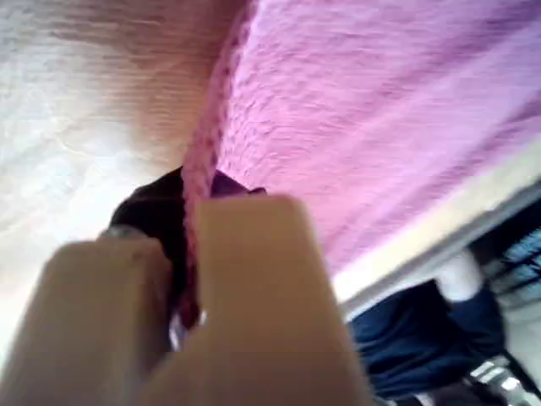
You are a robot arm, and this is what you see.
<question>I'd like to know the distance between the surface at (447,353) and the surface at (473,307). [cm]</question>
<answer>14.1 centimetres</answer>
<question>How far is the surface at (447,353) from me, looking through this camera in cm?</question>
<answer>106.6 centimetres</answer>
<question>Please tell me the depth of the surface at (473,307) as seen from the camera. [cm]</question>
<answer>100.9 centimetres</answer>
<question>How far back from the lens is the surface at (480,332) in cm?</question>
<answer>103.0 centimetres</answer>
